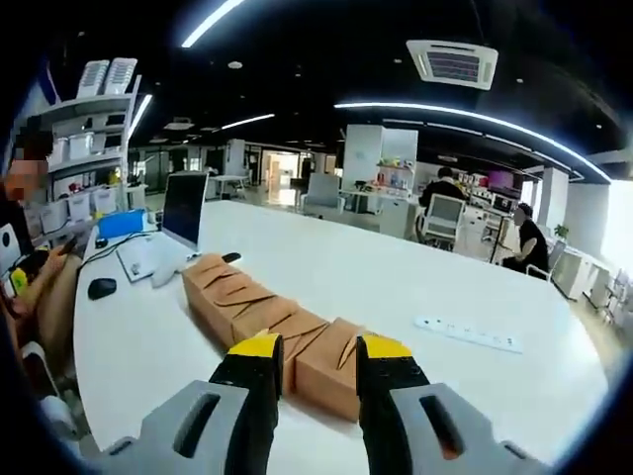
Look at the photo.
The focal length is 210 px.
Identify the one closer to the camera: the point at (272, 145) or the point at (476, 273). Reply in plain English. Of the point at (272, 145) and the point at (476, 273), the shallower in depth is the point at (476, 273).
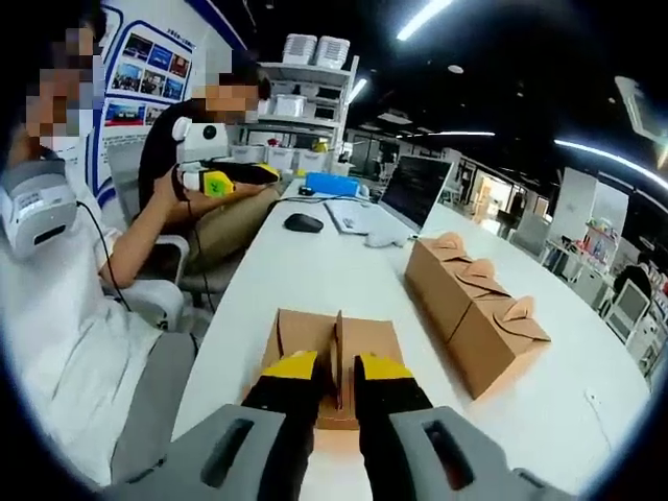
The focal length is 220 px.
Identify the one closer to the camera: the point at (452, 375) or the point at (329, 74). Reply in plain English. Of the point at (452, 375) and the point at (329, 74), the shallower in depth is the point at (452, 375).
